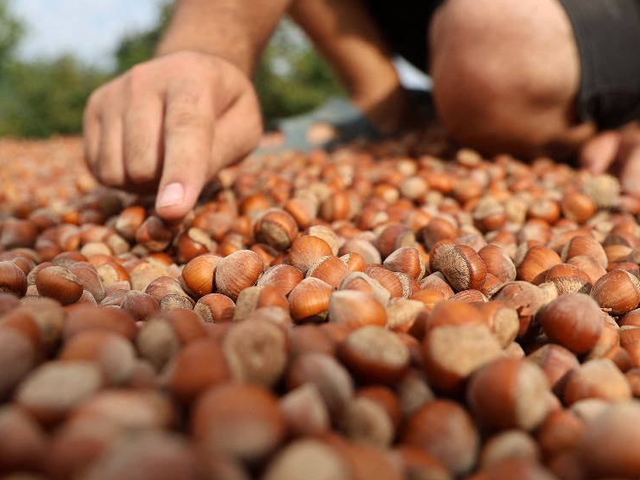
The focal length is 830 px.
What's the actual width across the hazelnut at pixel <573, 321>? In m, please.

~0.017 m

